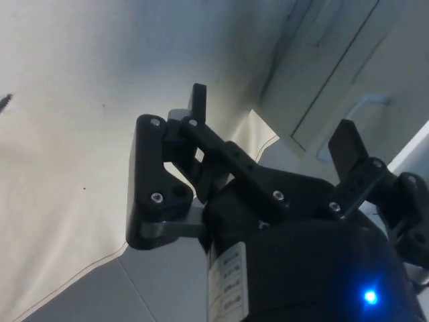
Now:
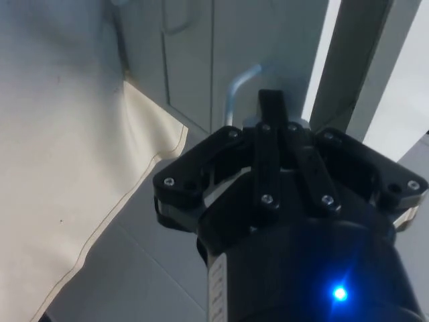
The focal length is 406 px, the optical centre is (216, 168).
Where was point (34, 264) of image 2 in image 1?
[93, 238]
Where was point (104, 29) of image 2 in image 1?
[269, 57]
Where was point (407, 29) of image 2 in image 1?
out of view
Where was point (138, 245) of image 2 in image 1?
hidden
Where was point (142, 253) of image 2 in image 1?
[116, 263]
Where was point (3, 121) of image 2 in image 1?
[166, 101]
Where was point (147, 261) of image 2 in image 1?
[119, 272]
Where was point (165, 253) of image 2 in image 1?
[140, 269]
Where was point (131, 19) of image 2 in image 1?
[299, 59]
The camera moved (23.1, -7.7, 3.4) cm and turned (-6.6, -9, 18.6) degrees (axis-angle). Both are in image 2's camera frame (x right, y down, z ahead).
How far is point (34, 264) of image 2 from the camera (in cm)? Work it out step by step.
Match in image 1: (93, 238)
Lens distortion: small
Corrected for the turn = (93, 238) rotated by (6.6, 9, -18.6) degrees = (180, 214)
Parallax in x = 180 - 34 = 146 px
Pixels from centre = 180 - 216 = -36 px
Depth = (focal length × move right - pixels from centre × move ahead) / parallax = (406 × 23.1 - (-36) × 3.4) / 146 = (9378.6 - (-122.4)) / 146 = 9501 / 146 = 65.1 cm
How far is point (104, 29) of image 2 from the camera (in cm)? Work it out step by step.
Match in image 1: (269, 57)
Lens distortion: small
Corrected for the turn = (269, 57) rotated by (6.6, 9, -18.6) degrees = (289, -21)
Parallax in x = 289 - 104 = 185 px
Pixels from centre = 289 - 216 = 73 px
Depth = (focal length × move right - pixels from centre × move ahead) / parallax = (406 × 23.1 - 73 × 3.4) / 185 = (9378.6 - 248.2) / 185 = 9130.4 / 185 = 49.4 cm
